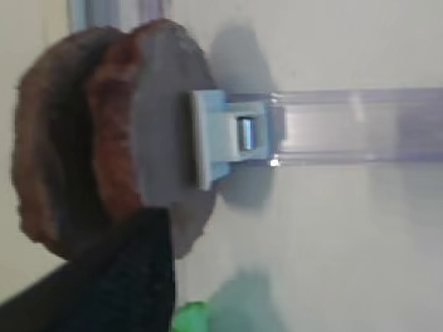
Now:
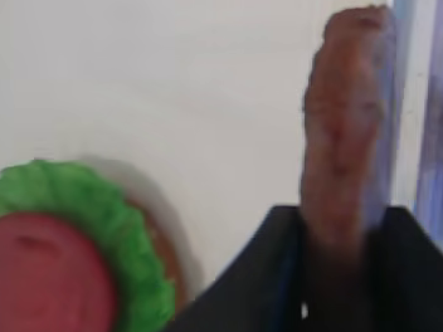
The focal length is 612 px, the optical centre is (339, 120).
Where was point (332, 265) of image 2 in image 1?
moved
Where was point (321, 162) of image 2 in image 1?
moved
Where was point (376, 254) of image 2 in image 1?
on the gripper
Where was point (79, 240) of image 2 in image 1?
out of view
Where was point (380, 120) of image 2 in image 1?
moved
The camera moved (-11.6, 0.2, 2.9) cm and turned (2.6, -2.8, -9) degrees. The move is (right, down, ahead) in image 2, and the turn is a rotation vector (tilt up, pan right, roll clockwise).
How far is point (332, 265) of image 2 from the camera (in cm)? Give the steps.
Match in image 1: it moved, so can't triangulate
Depth ≈ 10.5 cm
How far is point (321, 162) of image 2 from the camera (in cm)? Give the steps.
Match in image 1: it moved, so can't triangulate
Depth ≈ 10.7 cm
